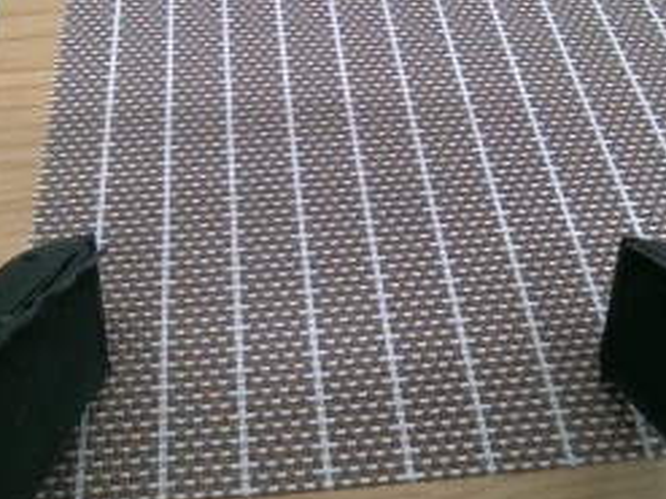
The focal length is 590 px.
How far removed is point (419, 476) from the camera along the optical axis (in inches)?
3.60

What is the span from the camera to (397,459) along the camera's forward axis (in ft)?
0.304

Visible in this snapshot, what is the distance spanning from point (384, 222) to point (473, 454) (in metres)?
0.043

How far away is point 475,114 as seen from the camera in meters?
0.125

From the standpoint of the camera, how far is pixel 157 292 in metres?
0.103

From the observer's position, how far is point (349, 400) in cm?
9.6

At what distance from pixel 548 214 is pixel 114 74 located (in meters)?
0.096

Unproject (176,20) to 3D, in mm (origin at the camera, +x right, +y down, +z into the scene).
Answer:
(-37, -54, 133)

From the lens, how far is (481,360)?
10.1cm

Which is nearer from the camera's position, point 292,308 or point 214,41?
point 292,308

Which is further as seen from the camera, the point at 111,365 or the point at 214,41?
the point at 214,41

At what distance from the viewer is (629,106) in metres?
0.127

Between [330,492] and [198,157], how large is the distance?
0.220ft

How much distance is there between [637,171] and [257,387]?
86 mm

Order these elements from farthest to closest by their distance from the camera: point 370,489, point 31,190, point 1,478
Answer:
point 31,190 > point 370,489 > point 1,478

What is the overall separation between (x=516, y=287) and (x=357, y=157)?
0.039 m

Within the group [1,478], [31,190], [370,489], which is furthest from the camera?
[31,190]

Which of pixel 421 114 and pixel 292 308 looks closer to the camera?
pixel 292 308

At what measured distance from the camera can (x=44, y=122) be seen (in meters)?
0.119

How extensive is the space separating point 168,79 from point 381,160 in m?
0.050

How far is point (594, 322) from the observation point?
0.344 ft

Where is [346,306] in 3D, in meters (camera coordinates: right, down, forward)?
(0.002, 0.010, 0.104)

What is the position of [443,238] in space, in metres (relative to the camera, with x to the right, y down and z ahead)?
(0.021, -0.002, 0.111)
